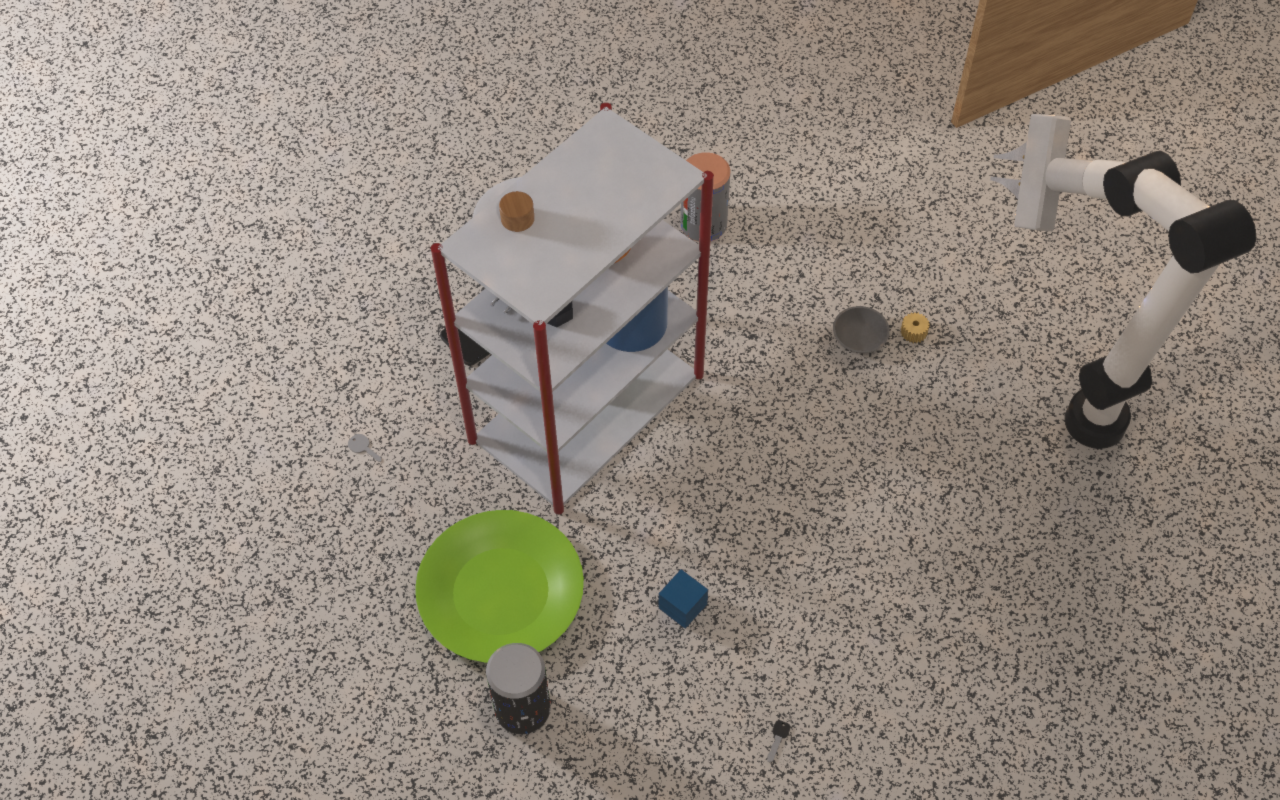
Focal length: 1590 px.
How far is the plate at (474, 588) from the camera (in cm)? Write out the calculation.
Real span ≈ 20.5 cm
Edge pixels: (416, 600), (581, 568)
Span in pixels = sqrt((581 - 416)^2 + (600 - 568)^2) = 168 px
Distance = focal length * real span / span in pixels = 1590 * 20.5 / 168 = 194.0 cm
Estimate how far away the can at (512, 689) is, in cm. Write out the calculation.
Real span ≈ 6.4 cm
Edge pixels: (490, 693), (547, 683)
Span in pixels = sqrt((547 - 490)^2 + (693 - 683)^2) = 58 px
Distance = focal length * real span / span in pixels = 1590 * 6.4 / 58 = 175.4 cm
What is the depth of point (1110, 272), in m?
2.208
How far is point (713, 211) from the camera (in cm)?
218.1
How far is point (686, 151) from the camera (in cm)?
232.9
